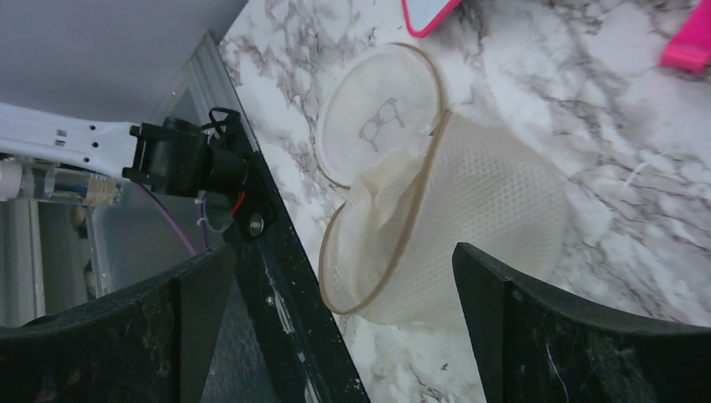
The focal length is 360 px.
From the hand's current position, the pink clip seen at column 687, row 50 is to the right.
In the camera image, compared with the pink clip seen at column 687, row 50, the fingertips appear lower.
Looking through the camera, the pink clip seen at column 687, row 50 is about 23.4 cm away.
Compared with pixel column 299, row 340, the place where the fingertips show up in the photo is higher.
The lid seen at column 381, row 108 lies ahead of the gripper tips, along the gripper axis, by 24.8 cm.
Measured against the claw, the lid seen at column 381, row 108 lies right.
